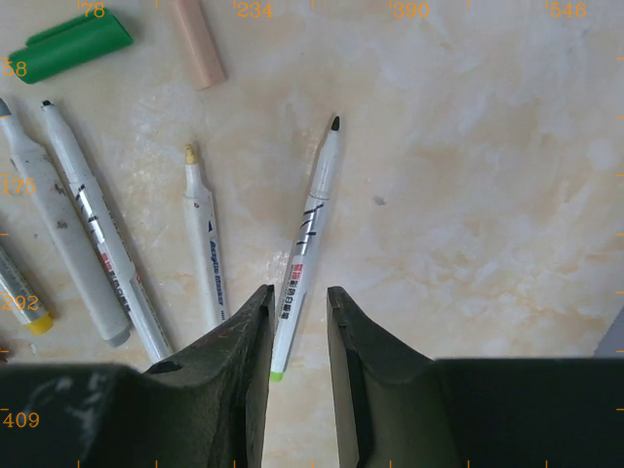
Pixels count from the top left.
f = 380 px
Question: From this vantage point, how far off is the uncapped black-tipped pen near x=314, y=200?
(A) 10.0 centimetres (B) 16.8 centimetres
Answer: (B)

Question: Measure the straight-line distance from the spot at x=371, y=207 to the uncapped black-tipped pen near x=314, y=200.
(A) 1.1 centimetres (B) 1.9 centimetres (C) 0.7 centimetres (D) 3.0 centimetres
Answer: (D)

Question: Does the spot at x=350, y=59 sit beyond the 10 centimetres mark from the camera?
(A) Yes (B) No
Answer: (A)

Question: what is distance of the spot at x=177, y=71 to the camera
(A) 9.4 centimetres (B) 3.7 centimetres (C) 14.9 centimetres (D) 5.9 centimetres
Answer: (C)

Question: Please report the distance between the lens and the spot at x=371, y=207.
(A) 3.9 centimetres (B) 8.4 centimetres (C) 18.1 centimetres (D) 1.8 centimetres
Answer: (C)

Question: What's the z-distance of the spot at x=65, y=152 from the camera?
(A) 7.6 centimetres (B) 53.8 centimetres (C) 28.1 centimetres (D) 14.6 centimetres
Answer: (D)

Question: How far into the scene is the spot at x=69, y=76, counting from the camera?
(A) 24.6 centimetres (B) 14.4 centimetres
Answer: (B)

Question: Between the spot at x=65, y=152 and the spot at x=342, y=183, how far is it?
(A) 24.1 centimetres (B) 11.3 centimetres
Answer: (B)

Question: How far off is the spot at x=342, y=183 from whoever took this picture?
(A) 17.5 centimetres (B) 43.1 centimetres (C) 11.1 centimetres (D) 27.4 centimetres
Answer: (A)

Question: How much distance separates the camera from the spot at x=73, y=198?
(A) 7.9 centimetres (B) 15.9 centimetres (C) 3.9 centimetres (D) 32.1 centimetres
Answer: (B)

